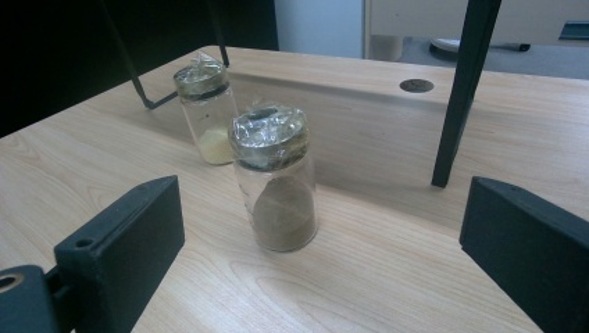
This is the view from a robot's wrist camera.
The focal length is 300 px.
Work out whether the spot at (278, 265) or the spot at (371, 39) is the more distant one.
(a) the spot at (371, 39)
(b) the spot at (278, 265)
a

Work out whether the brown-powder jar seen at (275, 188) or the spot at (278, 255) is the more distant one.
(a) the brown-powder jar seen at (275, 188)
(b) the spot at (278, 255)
b

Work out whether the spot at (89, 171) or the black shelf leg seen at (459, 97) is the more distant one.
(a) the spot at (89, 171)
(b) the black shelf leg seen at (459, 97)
a

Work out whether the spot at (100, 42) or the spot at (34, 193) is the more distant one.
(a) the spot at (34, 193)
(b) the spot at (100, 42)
b

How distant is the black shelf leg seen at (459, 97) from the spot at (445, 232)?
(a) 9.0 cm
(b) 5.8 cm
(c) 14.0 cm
c

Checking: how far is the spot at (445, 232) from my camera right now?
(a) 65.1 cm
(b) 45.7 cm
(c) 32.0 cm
c

